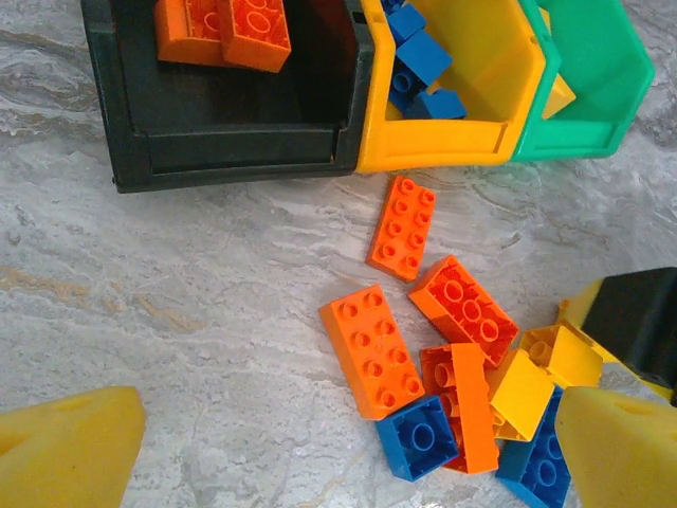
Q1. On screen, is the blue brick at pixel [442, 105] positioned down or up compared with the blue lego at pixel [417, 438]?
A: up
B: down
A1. A

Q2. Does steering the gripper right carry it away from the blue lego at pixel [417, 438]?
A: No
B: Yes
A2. A

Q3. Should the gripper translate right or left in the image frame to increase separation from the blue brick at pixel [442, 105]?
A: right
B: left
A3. B

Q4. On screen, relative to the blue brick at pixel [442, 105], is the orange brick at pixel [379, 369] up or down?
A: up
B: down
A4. B

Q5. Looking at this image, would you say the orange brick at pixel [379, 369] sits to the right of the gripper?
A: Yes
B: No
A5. A

